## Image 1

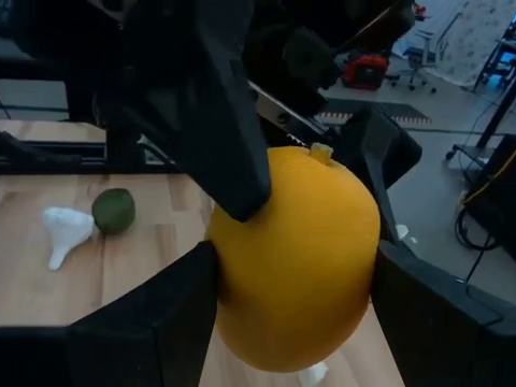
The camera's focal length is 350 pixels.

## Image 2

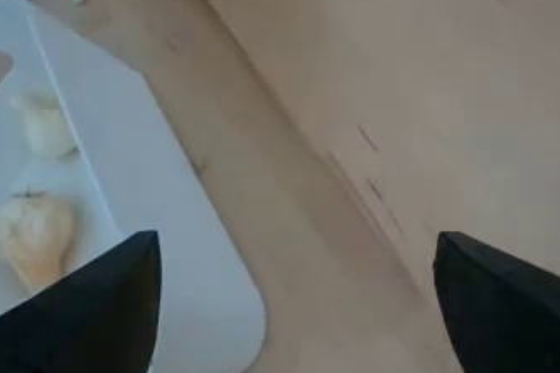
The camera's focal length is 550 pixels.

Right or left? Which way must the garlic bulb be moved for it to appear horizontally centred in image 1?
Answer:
Right
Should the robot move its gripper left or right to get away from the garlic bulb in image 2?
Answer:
Right
